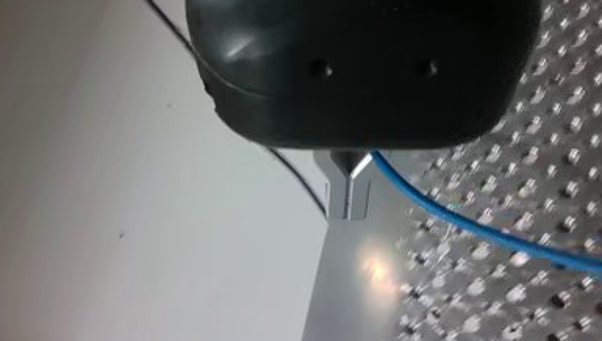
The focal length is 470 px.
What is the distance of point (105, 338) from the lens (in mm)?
1221

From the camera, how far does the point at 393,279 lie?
27.2 cm

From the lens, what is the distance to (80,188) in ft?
4.69

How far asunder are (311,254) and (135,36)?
999 millimetres

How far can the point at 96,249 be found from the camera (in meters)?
1.32

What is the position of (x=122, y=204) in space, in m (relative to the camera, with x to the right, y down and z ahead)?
(-0.497, 0.094, 1.340)

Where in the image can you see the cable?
[482, 235]

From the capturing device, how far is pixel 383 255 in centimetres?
27.9

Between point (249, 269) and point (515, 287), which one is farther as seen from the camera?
point (249, 269)

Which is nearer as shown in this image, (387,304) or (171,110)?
(387,304)

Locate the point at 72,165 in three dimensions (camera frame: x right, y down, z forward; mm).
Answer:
(-700, -16, 1481)

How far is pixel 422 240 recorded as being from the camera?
0.897 ft

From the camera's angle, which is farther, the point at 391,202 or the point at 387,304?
the point at 391,202

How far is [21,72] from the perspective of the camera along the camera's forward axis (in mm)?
1804

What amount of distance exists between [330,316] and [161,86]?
130.0cm

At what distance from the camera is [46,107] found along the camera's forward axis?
1.65 metres

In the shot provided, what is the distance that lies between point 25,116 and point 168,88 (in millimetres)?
607

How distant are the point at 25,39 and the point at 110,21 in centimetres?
44.6
